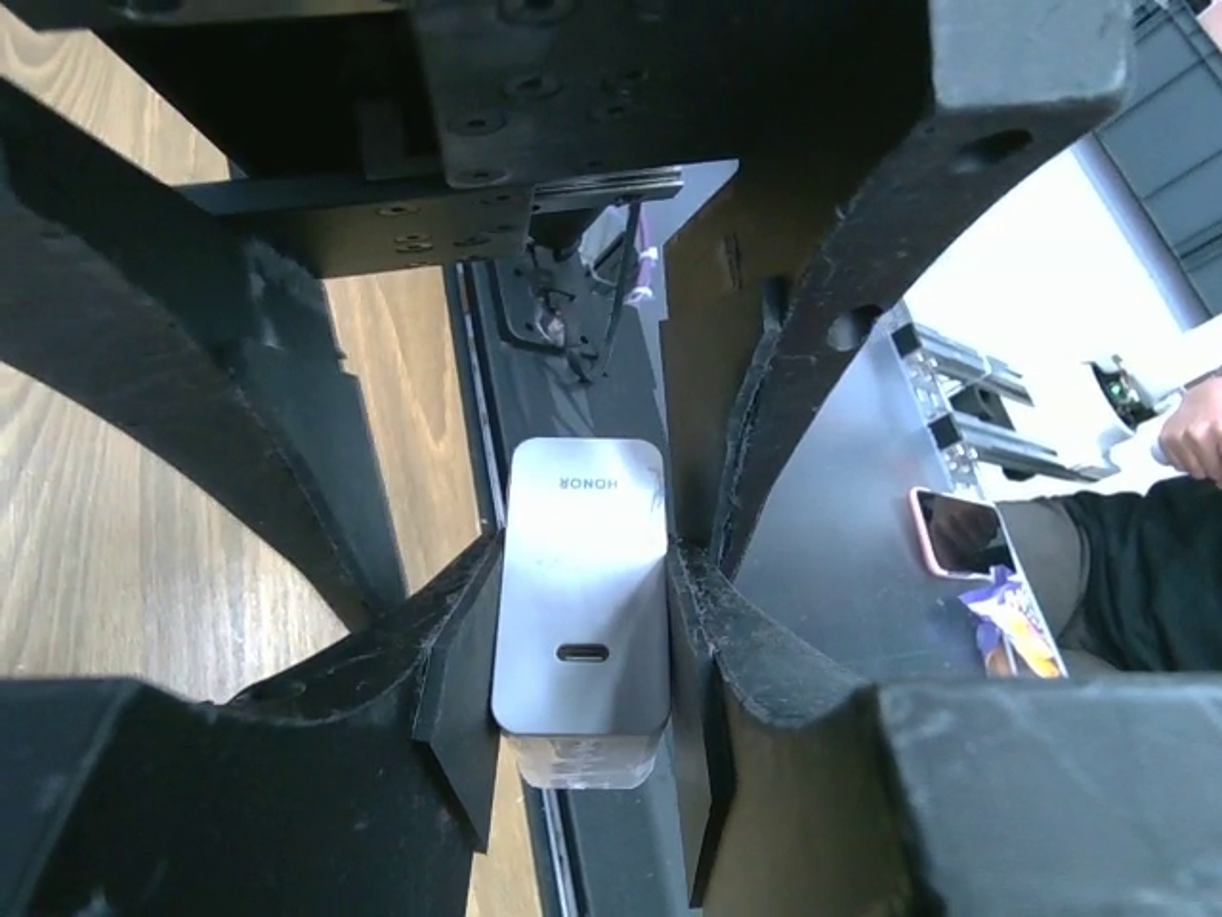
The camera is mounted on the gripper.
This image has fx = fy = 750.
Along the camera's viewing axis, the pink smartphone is 66 centimetres out.
